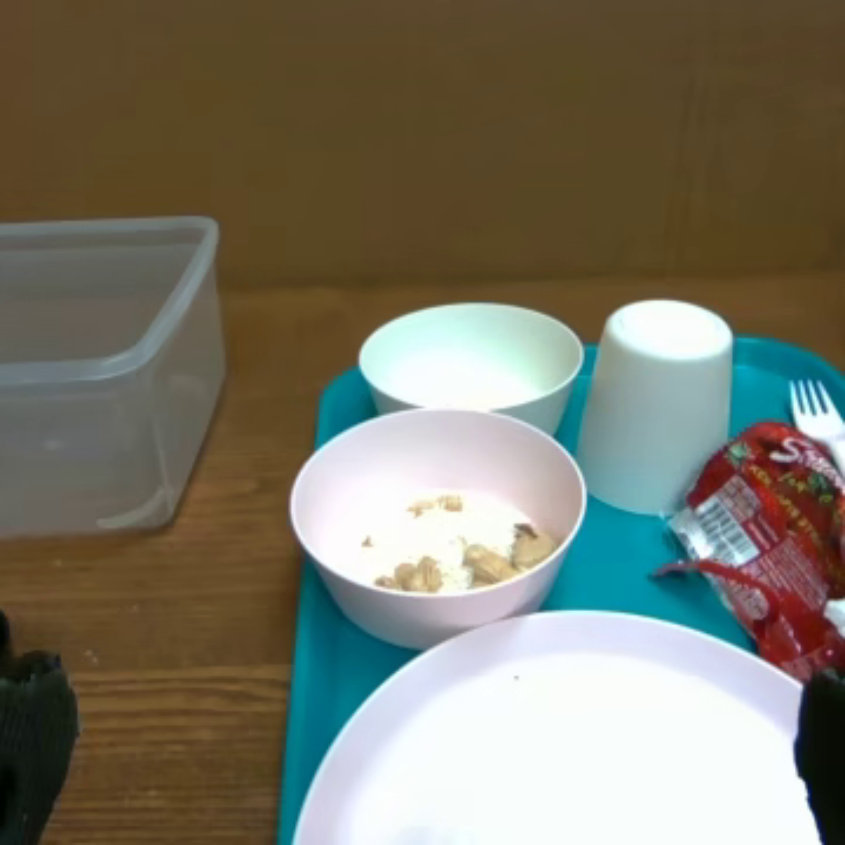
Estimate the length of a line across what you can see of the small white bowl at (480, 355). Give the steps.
True span: about 11.7 cm
Opposite edges: (363, 348), (575, 375)
Span in the image = sqrt((575 - 363)^2 + (375 - 348)^2) = 214 px
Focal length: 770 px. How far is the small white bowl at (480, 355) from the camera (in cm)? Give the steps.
Depth = focal length * true span / span in the image = 770 * 11.7 / 214 = 42.1 cm
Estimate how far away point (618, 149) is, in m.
0.558
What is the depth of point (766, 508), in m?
0.318
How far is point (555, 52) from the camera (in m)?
0.521
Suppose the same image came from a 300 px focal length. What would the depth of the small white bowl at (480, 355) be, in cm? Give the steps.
Depth = focal length * true span / span in the image = 300 * 11.7 / 214 = 16.4 cm
